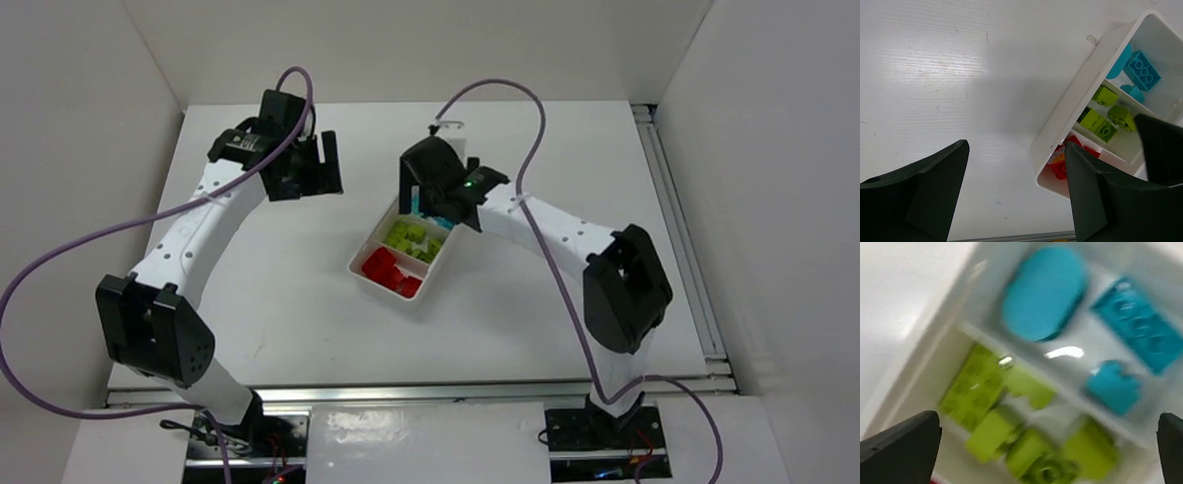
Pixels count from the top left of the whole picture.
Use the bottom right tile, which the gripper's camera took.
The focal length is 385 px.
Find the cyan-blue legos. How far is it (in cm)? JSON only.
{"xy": [1141, 325], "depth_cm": 24.6}
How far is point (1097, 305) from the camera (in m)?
0.25
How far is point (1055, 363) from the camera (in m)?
0.28
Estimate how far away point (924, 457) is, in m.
0.14
